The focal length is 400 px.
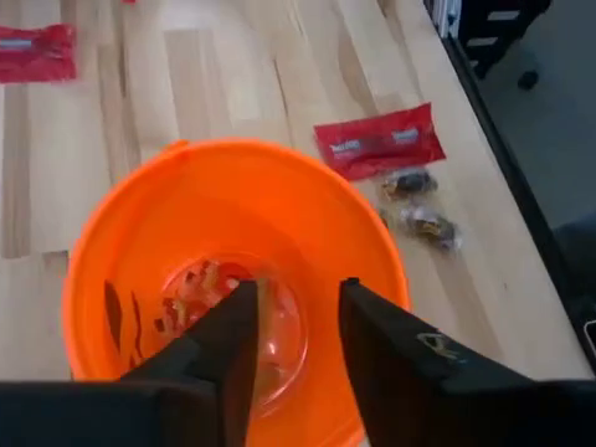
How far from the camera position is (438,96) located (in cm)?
39.3

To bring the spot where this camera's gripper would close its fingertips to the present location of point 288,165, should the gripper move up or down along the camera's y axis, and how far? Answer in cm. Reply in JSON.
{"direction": "up", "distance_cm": 4.9}

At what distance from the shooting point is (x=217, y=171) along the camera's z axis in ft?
0.687

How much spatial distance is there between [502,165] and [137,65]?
13.13 inches

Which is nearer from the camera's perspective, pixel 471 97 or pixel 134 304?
pixel 134 304

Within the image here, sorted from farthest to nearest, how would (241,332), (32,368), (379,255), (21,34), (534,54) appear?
(534,54) → (21,34) → (32,368) → (379,255) → (241,332)

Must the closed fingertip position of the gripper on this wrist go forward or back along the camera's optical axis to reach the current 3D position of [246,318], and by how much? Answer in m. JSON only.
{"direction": "back", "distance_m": 0.028}

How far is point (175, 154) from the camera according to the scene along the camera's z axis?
18.6 cm

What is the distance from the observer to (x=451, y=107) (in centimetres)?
39.0

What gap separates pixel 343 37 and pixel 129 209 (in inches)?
11.84

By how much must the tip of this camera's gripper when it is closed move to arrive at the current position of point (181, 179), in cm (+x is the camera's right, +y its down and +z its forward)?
(-6.0, -4.3, 9.1)

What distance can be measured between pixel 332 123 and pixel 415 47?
137 millimetres

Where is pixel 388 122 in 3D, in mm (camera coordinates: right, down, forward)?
(78, -88, 360)

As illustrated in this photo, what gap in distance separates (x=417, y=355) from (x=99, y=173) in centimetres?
28.6

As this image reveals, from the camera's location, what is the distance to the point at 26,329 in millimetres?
241

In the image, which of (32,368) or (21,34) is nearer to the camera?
(32,368)

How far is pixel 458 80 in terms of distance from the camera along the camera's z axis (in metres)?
0.406

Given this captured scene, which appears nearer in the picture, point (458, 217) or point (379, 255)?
point (379, 255)

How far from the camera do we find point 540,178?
4.879 feet

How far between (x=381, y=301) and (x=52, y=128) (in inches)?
12.03

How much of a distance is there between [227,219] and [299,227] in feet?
0.150

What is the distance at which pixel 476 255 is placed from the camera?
1.095 feet

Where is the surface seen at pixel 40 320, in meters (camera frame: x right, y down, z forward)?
(-0.167, 0.063, 0.244)

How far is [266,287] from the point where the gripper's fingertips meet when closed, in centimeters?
15.1

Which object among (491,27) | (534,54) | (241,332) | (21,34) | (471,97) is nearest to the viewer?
(241,332)

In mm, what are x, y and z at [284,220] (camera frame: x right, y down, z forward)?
(-8, -2, 234)

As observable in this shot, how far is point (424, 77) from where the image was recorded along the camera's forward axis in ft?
1.306
